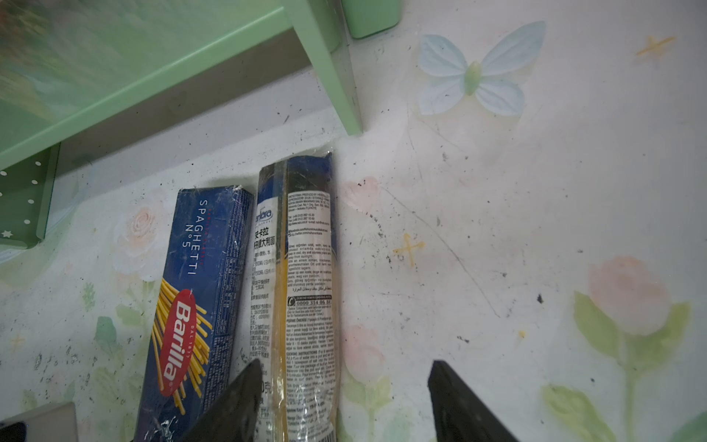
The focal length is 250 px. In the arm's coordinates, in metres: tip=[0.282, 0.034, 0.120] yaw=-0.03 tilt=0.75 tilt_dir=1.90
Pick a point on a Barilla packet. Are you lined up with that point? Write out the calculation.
Barilla packet: pixel (185, 382)
Going straight down, the gripper lands at: (391, 331)
Gap right in the picture ≈ -0.174 m
Gap up in the picture ≈ -0.044 m
Picture right, in the arm's axes = (cos(yaw), sin(yaw)) = (cos(-0.03), sin(-0.03)) = (1.000, -0.030)
Picture up, in the arm's axes = (-sin(yaw), cos(yaw)) = (0.030, 1.000)
Move = gap right · picture right + gap up · picture up = -0.174 · (1.000, -0.030) + (-0.044) · (0.030, 1.000) = (-0.175, -0.039) m
Target = tip + move = (0.282, 0.034) + (-0.175, -0.039) = (0.107, -0.005) m
Length of the move = √((-0.175)² + (-0.039)²) = 0.179 m
Lined up (within 0.02 m)? 0.179 ≥ 0.02, so no
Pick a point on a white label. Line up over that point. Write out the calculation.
White label: pixel (310, 318)
Going straight down, the gripper lands at: (391, 331)
Gap right in the picture ≈ -0.055 m
Gap up in the picture ≈ 0.009 m
Picture right, in the arm's axes = (cos(yaw), sin(yaw)) = (cos(-0.03), sin(-0.03)) = (1.000, -0.030)
Picture up, in the arm's axes = (-sin(yaw), cos(yaw)) = (0.030, 1.000)
Move = gap right · picture right + gap up · picture up = -0.055 · (1.000, -0.030) + 0.009 · (0.030, 1.000) = (-0.055, 0.011) m
Target = tip + move = (0.282, 0.034) + (-0.055, 0.011) = (0.227, 0.045) m
Length of the move = √((-0.055)² + 0.011²) = 0.056 m
Lined up to begin with (within 0.02 m)? 0.056 ≥ 0.02, so no
